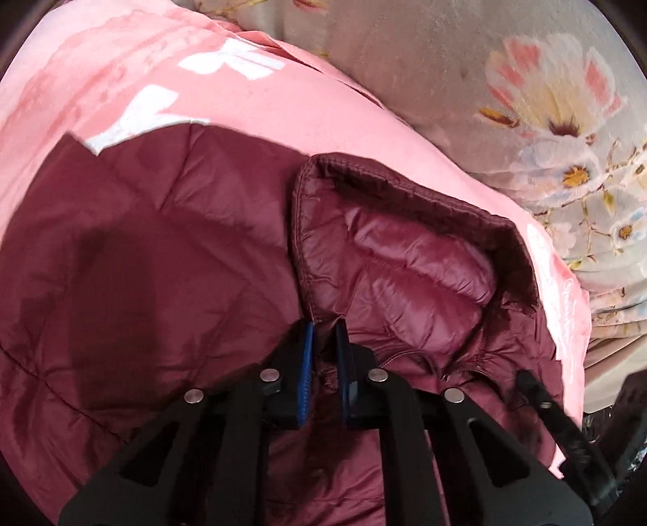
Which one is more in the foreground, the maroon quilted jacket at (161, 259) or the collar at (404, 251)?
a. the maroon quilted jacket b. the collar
a
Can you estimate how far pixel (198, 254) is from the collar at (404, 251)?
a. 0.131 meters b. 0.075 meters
a
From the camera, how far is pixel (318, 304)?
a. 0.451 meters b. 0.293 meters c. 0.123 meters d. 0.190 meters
c
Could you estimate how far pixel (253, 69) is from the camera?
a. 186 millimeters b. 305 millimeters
a
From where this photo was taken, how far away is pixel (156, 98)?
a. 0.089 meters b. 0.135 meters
b
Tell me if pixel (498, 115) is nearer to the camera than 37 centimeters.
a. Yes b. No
a
